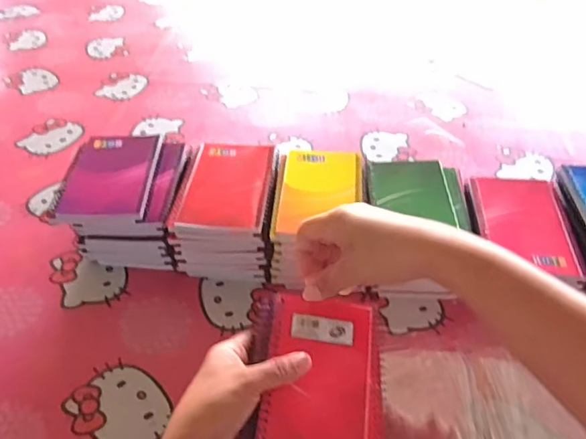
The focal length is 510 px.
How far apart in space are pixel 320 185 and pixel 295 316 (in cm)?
15.6

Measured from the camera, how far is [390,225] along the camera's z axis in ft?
1.16

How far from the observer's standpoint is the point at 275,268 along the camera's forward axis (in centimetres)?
50.5

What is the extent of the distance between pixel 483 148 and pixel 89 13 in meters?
0.79

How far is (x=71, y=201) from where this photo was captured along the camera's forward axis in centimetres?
50.0

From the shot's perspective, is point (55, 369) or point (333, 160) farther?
point (333, 160)

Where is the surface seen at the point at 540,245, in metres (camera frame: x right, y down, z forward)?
(0.231, 0.024, 0.480)

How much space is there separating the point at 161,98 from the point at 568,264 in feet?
1.94

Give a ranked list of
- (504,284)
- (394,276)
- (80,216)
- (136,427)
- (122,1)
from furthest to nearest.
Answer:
1. (122,1)
2. (80,216)
3. (136,427)
4. (394,276)
5. (504,284)

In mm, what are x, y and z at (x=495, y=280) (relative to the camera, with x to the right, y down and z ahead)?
(127, 38, 321)

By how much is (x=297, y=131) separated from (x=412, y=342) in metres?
0.36

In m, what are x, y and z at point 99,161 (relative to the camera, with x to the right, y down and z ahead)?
(-0.205, -0.061, 0.544)

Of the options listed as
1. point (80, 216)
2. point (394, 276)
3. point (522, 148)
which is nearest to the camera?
point (394, 276)

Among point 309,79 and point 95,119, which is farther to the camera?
point 309,79

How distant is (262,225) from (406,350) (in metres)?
0.18

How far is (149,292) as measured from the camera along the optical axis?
520mm

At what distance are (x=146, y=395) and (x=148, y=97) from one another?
492mm

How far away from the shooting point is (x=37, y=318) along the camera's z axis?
1.613ft

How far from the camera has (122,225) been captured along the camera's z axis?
499 millimetres

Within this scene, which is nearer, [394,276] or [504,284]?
[504,284]

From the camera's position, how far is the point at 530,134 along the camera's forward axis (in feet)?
2.42

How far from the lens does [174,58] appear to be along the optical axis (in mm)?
874

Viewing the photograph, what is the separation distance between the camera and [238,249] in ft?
1.65
